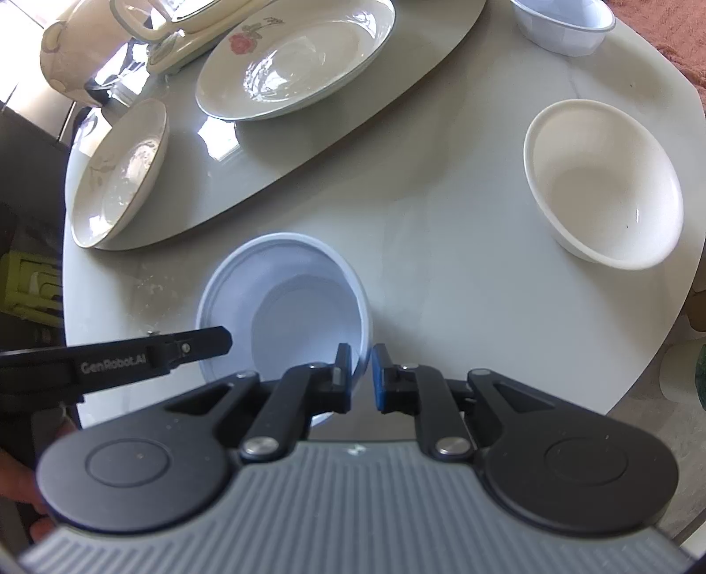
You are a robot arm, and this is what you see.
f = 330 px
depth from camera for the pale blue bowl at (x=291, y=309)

19.1 cm

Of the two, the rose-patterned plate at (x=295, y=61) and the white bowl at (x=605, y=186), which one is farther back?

the rose-patterned plate

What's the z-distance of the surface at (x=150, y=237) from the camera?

27.4 cm

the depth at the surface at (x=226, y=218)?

26.5 cm

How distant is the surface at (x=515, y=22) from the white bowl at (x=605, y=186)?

21.1 cm

